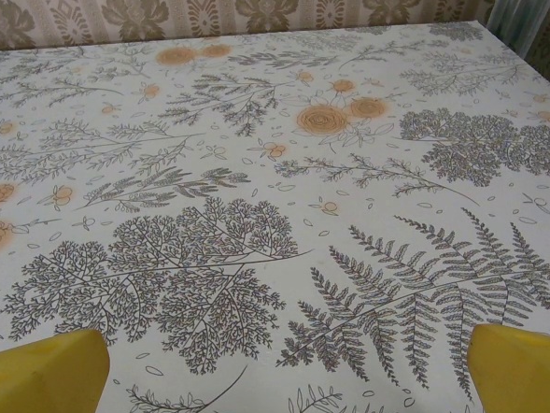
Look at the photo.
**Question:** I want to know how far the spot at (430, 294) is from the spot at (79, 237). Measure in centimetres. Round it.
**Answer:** 20 centimetres

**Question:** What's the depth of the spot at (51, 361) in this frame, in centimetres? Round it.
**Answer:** 8 centimetres

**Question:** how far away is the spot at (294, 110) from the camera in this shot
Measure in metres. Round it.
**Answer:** 0.30 metres

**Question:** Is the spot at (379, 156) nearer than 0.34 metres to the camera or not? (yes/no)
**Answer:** yes

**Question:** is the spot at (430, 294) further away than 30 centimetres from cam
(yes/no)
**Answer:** no

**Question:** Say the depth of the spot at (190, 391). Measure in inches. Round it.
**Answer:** 6 inches

